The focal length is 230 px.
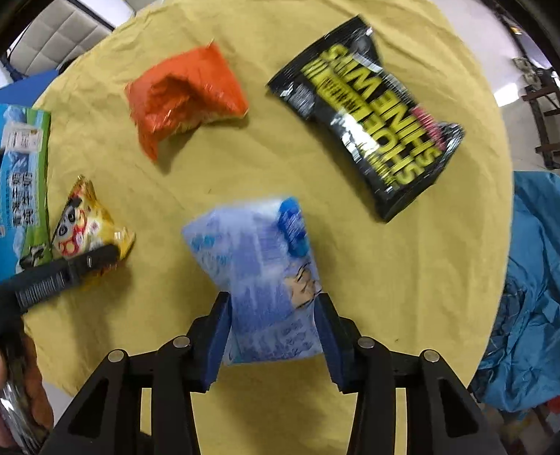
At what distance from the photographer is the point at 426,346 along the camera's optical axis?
13.3 cm

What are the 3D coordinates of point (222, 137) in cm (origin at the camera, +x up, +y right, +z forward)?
(6.0, -3.8, 14.0)

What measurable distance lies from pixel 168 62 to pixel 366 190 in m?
0.17

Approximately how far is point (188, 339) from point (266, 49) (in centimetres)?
17.7

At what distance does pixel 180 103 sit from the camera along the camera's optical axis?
12.8 cm

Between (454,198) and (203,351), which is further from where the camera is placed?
(454,198)

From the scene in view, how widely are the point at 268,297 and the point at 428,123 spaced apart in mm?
141

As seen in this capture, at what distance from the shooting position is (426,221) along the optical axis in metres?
0.12

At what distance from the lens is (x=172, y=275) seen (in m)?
0.16

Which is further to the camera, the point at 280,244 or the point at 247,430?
the point at 247,430

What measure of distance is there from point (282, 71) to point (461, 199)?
147 millimetres

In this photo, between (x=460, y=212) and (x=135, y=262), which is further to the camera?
(x=135, y=262)

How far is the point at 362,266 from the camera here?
0.440 feet

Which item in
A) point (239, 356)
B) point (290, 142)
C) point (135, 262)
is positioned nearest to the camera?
point (239, 356)

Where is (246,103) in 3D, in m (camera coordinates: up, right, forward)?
(0.081, -0.021, 0.132)

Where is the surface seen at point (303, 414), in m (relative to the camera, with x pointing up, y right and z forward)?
(-0.174, 0.024, 0.158)

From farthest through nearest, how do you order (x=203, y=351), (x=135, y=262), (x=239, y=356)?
1. (x=135, y=262)
2. (x=239, y=356)
3. (x=203, y=351)

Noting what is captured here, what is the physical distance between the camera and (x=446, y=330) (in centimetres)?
13.0

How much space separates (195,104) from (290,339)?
15.6 centimetres

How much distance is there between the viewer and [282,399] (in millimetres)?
158

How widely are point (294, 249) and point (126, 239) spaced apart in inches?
5.67

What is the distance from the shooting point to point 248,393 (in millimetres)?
163

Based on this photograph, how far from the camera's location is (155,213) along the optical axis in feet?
0.51
